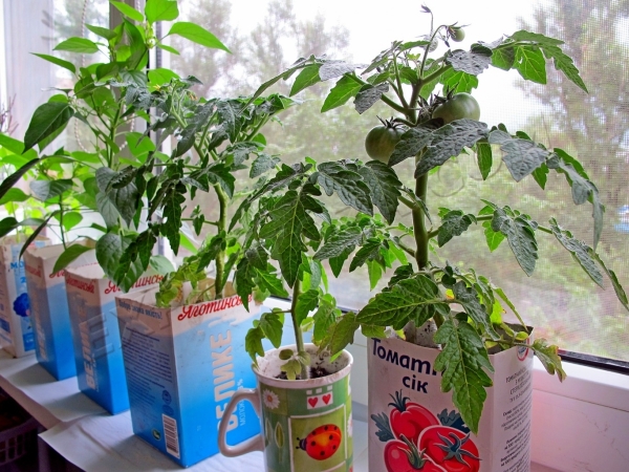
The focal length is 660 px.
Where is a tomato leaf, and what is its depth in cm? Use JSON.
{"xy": [463, 368], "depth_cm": 33.2}
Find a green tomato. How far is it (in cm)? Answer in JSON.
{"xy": [458, 108], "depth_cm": 37.6}
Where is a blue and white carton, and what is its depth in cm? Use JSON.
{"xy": [186, 371], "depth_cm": 52.3}
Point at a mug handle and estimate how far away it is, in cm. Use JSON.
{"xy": [225, 423], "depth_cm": 50.7}
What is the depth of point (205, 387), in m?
0.540
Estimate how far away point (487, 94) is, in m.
0.538
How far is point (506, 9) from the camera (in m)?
0.522
